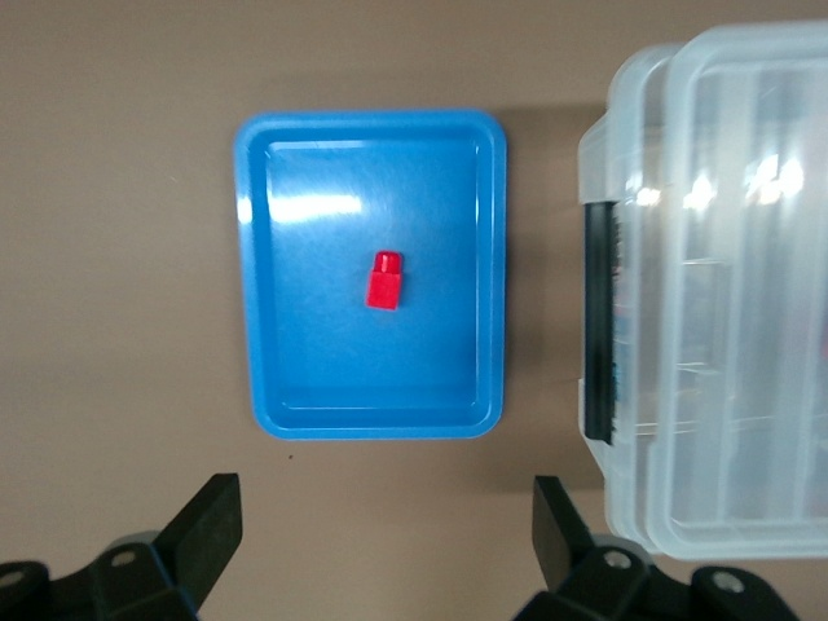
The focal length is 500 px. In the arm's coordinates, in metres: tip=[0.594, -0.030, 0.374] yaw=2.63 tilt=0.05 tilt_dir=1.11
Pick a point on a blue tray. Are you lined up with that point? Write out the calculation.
Blue tray: pixel (338, 188)
Spot straight below the gripper: (407, 324)
Gap right in the image ≈ -0.068 m
Gap up in the image ≈ 0.144 m
Image right, in the arm's axes = (cos(yaw), sin(yaw)) = (cos(2.63), sin(2.63)) = (-0.872, 0.490)
Image up, in the arm's axes = (-sin(yaw), cos(yaw)) = (-0.490, -0.872)
Move = gap right × image right + gap up × image up = -0.068 × (-0.872, 0.490) + 0.144 × (-0.490, -0.872) = (-0.011, -0.159) m
Target = tip + move = (0.594, -0.030) + (-0.011, -0.159) = (0.583, -0.189) m
Length of the move = √((-0.011)² + (-0.159)²) = 0.159 m
Lined up (within 0.02 m)? 0.159 ≥ 0.02, so no
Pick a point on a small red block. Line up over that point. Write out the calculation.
Small red block: pixel (386, 274)
Spot straight below the gripper: (407, 324)
Gap right in the image ≈ -0.020 m
Gap up in the image ≈ 0.055 m
Image right, in the arm's axes = (cos(yaw), sin(yaw)) = (cos(2.63), sin(2.63)) = (-0.872, 0.490)
Image up, in the arm's axes = (-sin(yaw), cos(yaw)) = (-0.490, -0.872)
Move = gap right × image right + gap up × image up = -0.020 × (-0.872, 0.490) + 0.055 × (-0.490, -0.872) = (-0.010, -0.058) m
Target = tip + move = (0.594, -0.030) + (-0.010, -0.058) = (0.584, -0.088) m
Length of the move = √((-0.010)² + (-0.058)²) = 0.059 m
Lined up already (within 0.02 m)? 0.059 ≥ 0.02, so no
